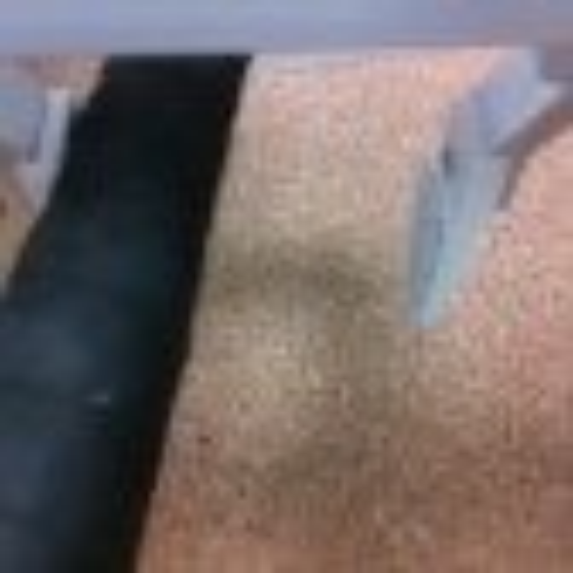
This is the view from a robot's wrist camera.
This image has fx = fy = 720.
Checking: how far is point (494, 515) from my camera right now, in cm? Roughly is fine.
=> about 23 cm
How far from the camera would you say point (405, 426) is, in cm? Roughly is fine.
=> about 25 cm
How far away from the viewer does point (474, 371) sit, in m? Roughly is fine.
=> about 0.26 m
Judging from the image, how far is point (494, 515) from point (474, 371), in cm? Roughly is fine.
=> about 5 cm
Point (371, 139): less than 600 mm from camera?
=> yep
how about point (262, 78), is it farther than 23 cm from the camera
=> yep
